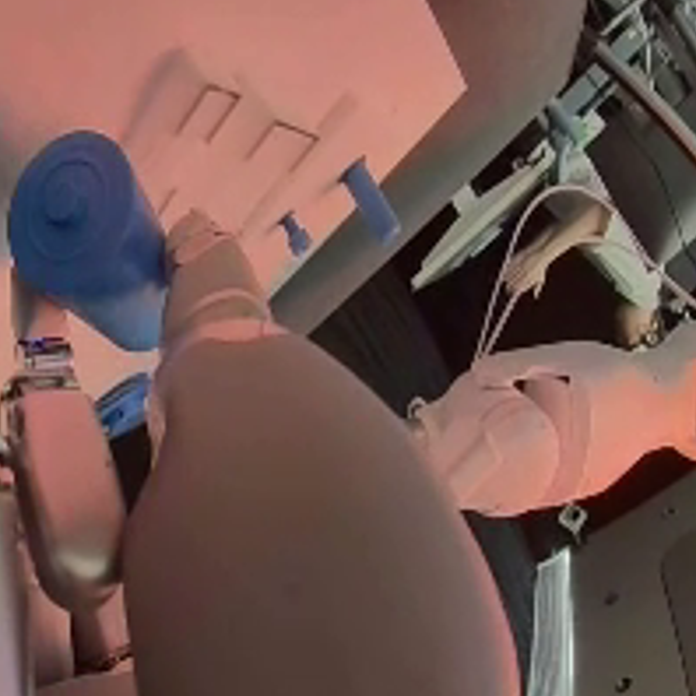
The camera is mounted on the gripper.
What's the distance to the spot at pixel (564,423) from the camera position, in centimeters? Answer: 41.1 cm
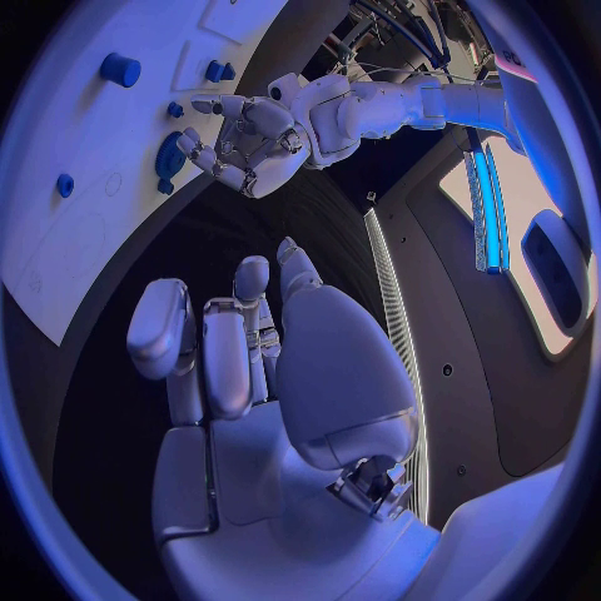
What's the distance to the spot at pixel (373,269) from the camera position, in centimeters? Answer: 216.2 cm
